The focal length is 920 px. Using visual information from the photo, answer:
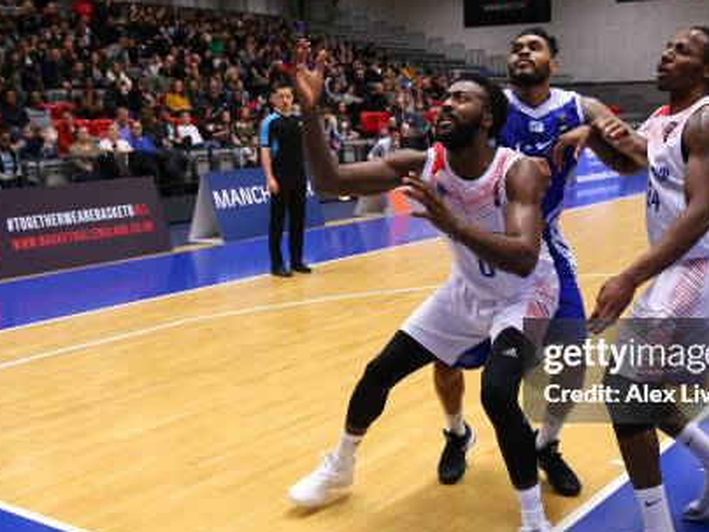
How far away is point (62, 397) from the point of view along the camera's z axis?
5895 mm

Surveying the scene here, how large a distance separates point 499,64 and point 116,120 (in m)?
19.6

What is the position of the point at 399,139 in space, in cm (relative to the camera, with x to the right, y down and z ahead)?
(86, -242, 1759)

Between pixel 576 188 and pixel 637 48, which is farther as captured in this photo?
pixel 637 48

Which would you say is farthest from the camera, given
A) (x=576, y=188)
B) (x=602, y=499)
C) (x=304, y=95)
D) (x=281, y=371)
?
(x=576, y=188)

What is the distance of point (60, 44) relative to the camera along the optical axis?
18.5 m

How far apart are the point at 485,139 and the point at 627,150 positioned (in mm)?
580

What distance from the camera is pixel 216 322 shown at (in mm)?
7850

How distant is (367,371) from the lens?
3.93 meters

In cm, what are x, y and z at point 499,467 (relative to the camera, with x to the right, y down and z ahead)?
(70, 98, 444)

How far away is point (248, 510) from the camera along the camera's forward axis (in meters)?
4.06

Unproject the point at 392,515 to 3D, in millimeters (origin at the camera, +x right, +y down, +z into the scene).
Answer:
(162, 1057, 3940)

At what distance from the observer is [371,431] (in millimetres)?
5003

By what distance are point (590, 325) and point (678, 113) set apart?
0.95m

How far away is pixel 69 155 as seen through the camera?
43.2 feet

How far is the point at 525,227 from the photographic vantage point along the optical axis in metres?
3.27

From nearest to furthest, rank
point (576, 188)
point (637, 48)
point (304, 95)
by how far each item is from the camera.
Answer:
point (304, 95) → point (576, 188) → point (637, 48)

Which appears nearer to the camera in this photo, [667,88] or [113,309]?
[667,88]

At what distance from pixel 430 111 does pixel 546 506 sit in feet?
60.6

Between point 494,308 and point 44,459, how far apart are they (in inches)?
101

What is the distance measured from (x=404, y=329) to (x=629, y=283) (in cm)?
116

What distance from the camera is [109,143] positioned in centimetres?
1354
